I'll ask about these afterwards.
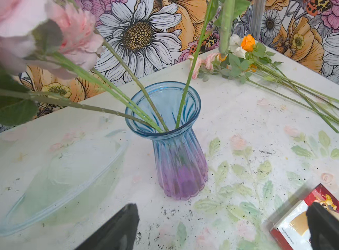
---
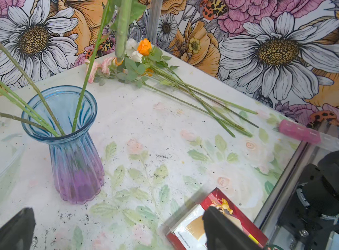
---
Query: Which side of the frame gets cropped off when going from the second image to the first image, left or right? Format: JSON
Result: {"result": "right"}
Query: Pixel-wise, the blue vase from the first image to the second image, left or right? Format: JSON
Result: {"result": "left"}
